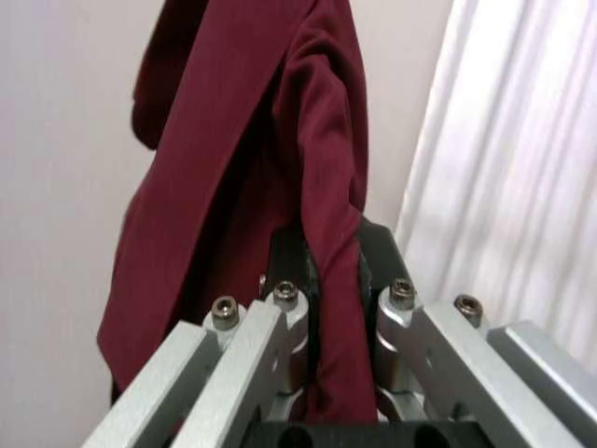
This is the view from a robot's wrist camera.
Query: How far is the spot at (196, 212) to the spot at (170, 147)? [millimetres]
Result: 29
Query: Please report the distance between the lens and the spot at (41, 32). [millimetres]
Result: 394
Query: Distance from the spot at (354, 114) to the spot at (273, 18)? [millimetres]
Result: 47
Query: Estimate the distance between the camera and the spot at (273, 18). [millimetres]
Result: 131
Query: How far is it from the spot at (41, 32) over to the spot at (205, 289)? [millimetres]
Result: 433
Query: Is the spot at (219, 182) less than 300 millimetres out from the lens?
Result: yes
